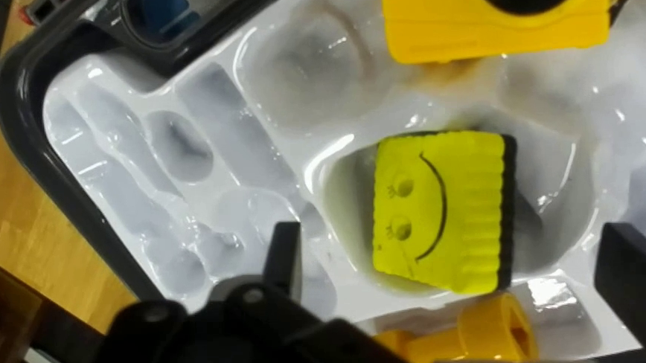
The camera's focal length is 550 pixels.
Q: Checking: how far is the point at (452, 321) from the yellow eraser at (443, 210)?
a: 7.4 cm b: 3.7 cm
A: a
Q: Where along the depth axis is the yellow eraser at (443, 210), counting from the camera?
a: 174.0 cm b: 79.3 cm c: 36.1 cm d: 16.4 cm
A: d
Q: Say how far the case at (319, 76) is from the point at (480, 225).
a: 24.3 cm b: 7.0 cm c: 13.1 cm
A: b
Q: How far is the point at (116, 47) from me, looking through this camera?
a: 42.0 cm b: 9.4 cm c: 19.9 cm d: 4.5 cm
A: c
